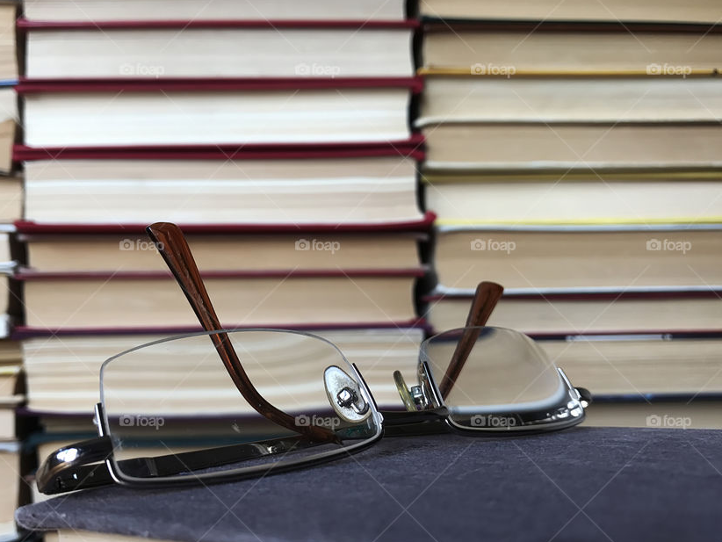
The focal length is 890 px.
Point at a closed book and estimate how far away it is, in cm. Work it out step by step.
Pixel: (226, 292)
Edge pixels: (25, 303), (412, 299)
Apparent span = √((412 − 25)² + (303 − 299)²) = 387 px
Actual span ≈ 16.6 cm
Distance = focal length × actual span ÷ apparent span = 890 × 16.6 ÷ 387 = 38.2 cm
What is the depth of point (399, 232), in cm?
38.5
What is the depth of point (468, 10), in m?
0.384
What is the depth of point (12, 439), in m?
0.376
